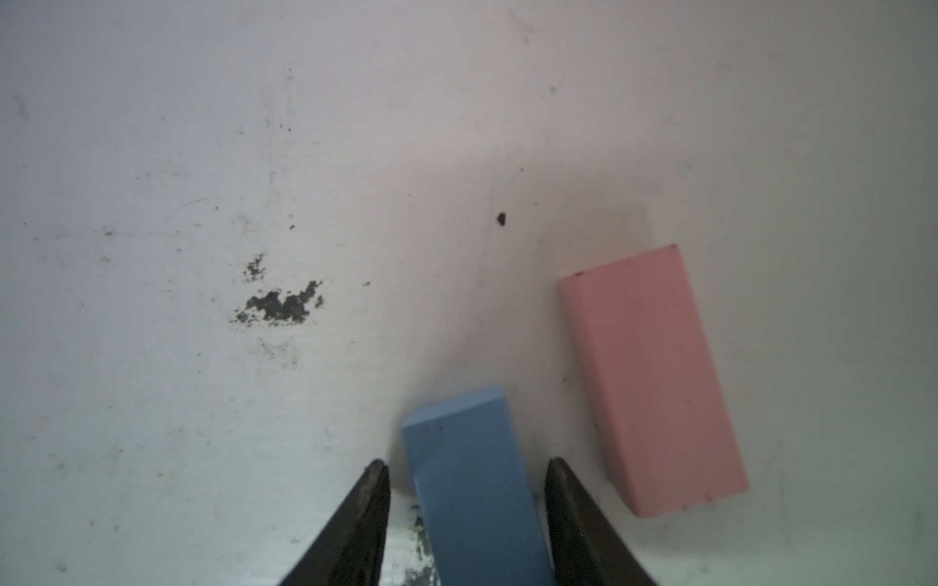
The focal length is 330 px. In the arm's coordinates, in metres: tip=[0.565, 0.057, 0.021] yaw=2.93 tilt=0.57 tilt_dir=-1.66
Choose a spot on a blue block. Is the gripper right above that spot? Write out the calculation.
Blue block: at (472, 482)
Spot straight below the gripper: (468, 477)
Offset right in the picture: about 0.002 m
Offset up in the picture: about 0.004 m
Picture right, in the arm's axes = (cos(yaw), sin(yaw)) = (cos(2.93), sin(2.93)) = (-0.978, 0.210)
Picture up, in the arm's axes = (-sin(yaw), cos(yaw)) = (-0.210, -0.978)
Move = offset right * picture right + offset up * picture up = 0.002 * (-0.978, 0.210) + 0.004 * (-0.210, -0.978) = (-0.003, -0.003) m
Goal = tip + move = (0.565, 0.057) + (-0.003, -0.003) = (0.562, 0.054) m
Distance to move = sqrt((-0.003)^2 + (-0.003)^2) = 0.004 m
Lined up (within 0.02 m)? 0.004 < 0.02, so yes
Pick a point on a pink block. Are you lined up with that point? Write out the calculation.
Pink block: at (651, 376)
Spot straight below the gripper: (468, 477)
Offset right in the picture: about 0.047 m
Offset up in the picture: about 0.029 m
Picture right, in the arm's axes = (cos(yaw), sin(yaw)) = (cos(2.93), sin(2.93)) = (-0.978, 0.210)
Picture up, in the arm's axes = (-sin(yaw), cos(yaw)) = (-0.210, -0.978)
Move = offset right * picture right + offset up * picture up = 0.047 * (-0.978, 0.210) + 0.029 * (-0.210, -0.978) = (-0.052, -0.018) m
Goal = tip + move = (0.565, 0.057) + (-0.052, -0.018) = (0.513, 0.039) m
Distance to move = sqrt((-0.052)^2 + (-0.018)^2) = 0.055 m
Lined up (within 0.02 m)? 0.055 >= 0.02, so no
